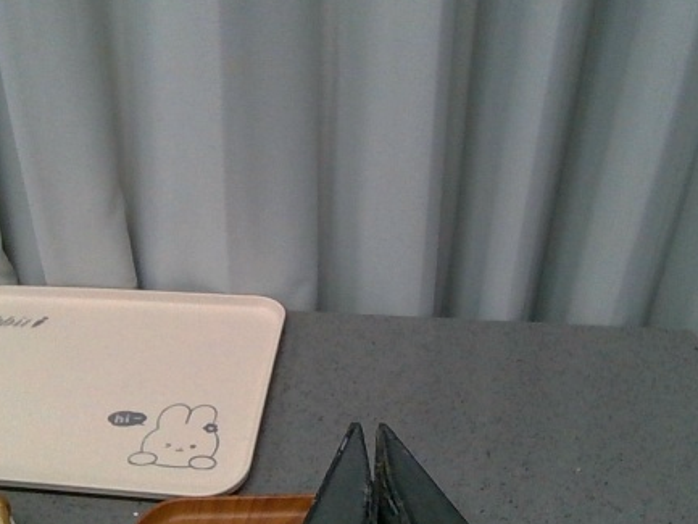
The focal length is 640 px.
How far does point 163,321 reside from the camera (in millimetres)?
655

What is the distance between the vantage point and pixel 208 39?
541 millimetres

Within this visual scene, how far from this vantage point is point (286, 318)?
676 mm

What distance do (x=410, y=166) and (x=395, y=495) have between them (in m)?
0.55

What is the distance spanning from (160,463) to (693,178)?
1.871 feet

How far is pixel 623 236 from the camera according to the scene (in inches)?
25.35

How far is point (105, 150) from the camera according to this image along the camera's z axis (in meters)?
0.60

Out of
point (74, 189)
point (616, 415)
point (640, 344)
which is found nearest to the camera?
point (616, 415)

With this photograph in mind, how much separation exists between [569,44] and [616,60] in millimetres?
56

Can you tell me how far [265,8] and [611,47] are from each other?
0.31 m

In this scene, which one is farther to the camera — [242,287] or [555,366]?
[242,287]

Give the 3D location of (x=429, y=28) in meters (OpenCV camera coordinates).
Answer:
(0.066, -0.195, 0.552)

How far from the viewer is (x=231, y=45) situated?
1.783ft

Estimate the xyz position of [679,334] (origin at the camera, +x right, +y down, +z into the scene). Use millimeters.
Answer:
(333, 74, 670)

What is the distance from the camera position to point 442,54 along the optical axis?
0.56 metres

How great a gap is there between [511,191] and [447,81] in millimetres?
126

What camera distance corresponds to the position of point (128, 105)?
0.59 m

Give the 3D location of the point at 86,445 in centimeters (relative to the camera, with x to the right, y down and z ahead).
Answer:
(-21.0, 14.7, 49.1)

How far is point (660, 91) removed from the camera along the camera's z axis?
0.58 m

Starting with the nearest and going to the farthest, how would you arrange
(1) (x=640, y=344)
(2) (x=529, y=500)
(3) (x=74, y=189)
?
(2) (x=529, y=500) → (3) (x=74, y=189) → (1) (x=640, y=344)

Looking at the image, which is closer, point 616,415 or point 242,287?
point 616,415

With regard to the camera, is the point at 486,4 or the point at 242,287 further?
the point at 242,287

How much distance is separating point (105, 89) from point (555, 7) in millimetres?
396
